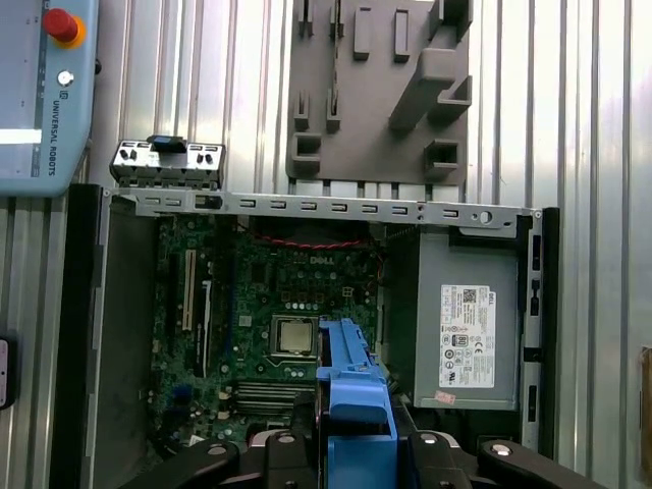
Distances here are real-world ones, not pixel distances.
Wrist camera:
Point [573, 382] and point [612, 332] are 8 cm apart.
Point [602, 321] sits 47 cm from the camera.
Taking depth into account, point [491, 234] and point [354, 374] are 20 cm apart.
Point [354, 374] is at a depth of 14 cm.
